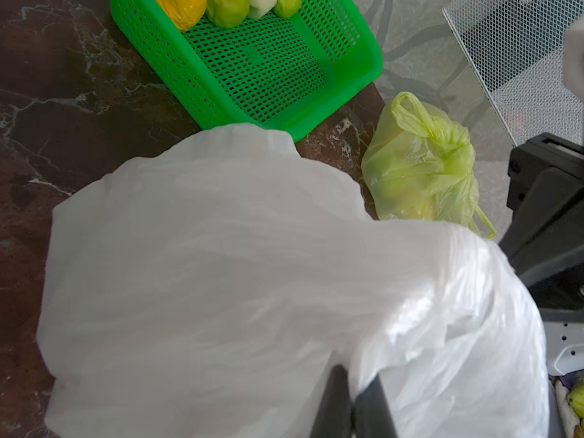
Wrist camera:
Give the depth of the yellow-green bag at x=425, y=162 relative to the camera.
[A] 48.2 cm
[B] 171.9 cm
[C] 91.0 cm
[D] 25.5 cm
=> A
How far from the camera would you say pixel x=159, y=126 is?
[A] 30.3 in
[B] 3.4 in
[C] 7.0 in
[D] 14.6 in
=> D
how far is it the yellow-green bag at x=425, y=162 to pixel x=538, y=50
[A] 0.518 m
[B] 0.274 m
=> B
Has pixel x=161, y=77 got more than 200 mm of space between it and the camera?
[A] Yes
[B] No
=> A
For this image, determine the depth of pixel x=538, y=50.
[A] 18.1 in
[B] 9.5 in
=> A
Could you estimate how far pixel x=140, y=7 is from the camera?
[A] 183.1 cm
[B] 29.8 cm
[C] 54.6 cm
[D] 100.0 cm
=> B
